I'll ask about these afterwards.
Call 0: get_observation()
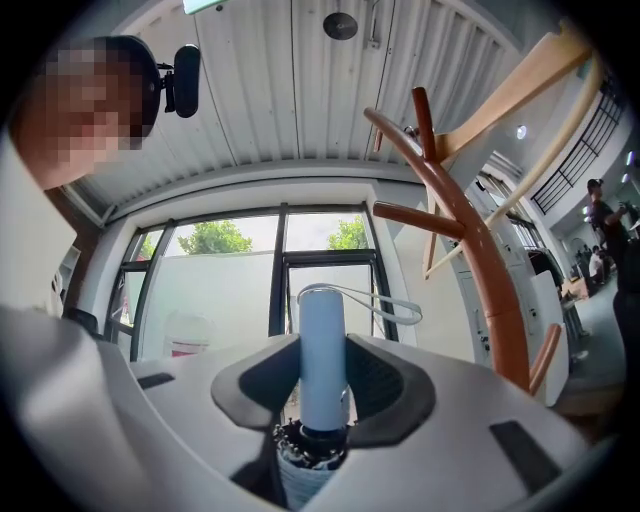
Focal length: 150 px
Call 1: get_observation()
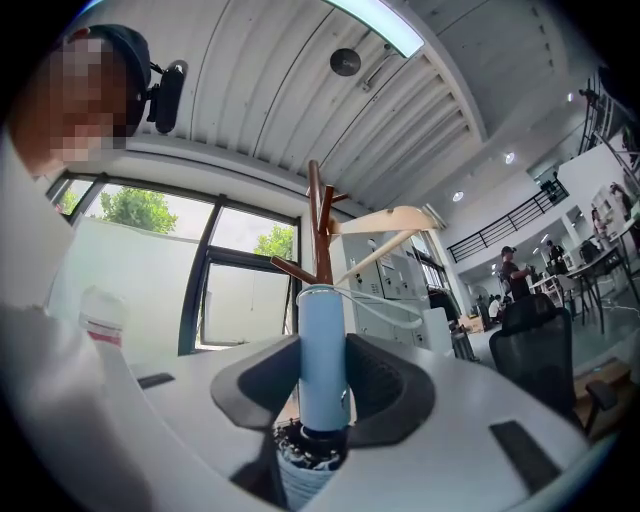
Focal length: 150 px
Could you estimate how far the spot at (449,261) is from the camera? 16.6ft
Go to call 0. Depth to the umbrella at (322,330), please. 0.3ft
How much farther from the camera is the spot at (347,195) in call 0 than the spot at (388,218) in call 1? 5.0ft
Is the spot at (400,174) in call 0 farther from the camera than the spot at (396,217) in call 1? yes
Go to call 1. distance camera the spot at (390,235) 8.9ft
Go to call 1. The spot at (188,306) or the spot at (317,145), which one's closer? the spot at (188,306)
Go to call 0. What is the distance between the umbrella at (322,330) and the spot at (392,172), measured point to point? 6.3ft
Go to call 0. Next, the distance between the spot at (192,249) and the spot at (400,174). 8.7ft
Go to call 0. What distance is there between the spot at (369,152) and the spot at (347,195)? 1.9ft
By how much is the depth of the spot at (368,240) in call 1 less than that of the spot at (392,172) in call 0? 0.8ft
